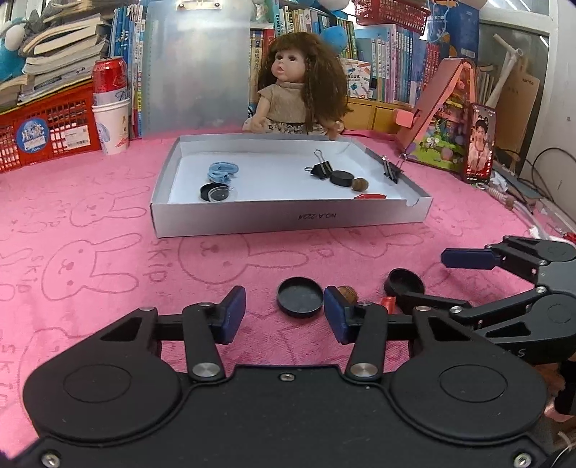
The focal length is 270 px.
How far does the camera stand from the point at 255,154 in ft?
1.370

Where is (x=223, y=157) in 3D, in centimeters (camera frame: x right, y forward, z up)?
(-9.8, 39.9, 10.8)

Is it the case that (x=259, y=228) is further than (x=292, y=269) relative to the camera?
Yes

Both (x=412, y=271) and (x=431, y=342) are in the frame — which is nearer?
(x=431, y=342)

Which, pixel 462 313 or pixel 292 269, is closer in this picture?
pixel 462 313

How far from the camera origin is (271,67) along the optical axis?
1.451ft

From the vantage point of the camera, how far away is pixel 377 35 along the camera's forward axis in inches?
21.64

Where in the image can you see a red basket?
[47,129]

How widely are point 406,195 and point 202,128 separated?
1.354 ft

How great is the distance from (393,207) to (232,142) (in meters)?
0.268

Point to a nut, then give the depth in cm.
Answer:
(359, 184), 33.6 cm

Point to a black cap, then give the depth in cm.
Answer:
(300, 297), 18.7 cm

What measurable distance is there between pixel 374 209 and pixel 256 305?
0.519ft

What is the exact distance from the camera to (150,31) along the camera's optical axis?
1.250 ft

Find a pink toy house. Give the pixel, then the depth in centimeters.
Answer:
(443, 118), 45.2 centimeters

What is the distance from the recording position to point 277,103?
0.468 meters

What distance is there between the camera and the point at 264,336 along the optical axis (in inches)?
6.34

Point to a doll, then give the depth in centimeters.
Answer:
(302, 82), 45.1 centimeters

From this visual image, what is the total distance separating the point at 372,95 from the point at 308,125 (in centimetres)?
24.7

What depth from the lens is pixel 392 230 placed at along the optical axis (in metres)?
0.280

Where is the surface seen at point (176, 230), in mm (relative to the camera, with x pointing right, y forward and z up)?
(-98, 224, -3)

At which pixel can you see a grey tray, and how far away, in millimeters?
(288, 217), 245 millimeters

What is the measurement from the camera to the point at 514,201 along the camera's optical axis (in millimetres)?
378
